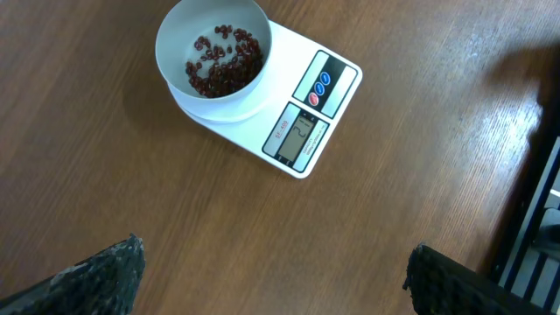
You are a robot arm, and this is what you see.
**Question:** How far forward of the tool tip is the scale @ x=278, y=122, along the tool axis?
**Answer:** 24.7 cm forward.

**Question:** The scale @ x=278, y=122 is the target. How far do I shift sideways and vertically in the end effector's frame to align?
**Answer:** 0.2 cm left; 3.7 cm down.

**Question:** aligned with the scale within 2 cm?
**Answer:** No.

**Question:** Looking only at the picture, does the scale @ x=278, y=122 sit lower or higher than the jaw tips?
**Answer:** Higher.

